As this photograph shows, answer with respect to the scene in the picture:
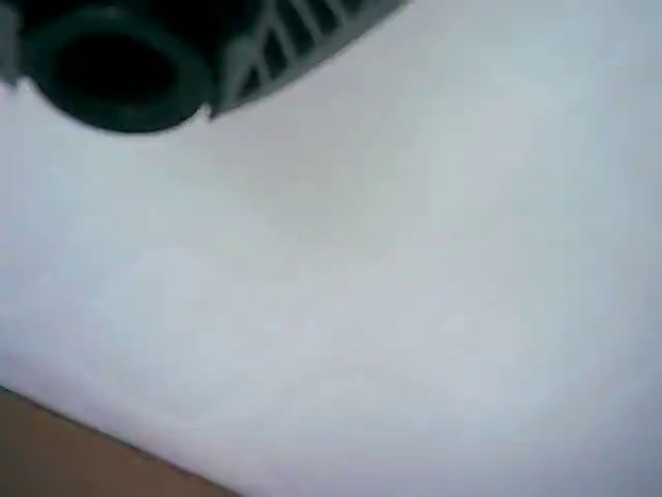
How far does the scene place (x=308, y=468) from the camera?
0.212m

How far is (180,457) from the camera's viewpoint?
8.27 inches

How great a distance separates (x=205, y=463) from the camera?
0.210 metres

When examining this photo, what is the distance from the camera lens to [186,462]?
0.209 meters

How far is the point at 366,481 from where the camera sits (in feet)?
0.690
